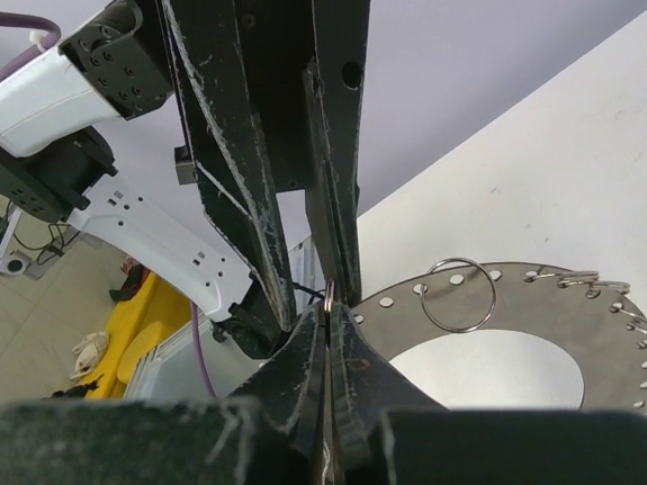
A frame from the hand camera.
Measure point (454, 126) to point (544, 14), straight line. (in m) Answer in JSON.
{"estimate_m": 0.194}

Please verify whether the lens is less than 0.4 m from point (92, 61). Answer in JSON.
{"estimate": true}

please estimate depth for point (568, 141)
(in m) Answer in JSON.
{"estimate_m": 0.577}

Between point (454, 126) and point (232, 143), which is at greater depth? Answer in JSON.
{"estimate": "point (454, 126)"}

Depth reading at point (485, 179)? (in m) Answer in JSON.
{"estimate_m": 0.644}

Which is at a greater distance from the camera, point (544, 14) or point (47, 332)? Answer in JSON.
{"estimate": "point (47, 332)"}

what's the real distance point (47, 332) to point (232, 143)
(in m) Answer in JSON.
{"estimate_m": 3.063}

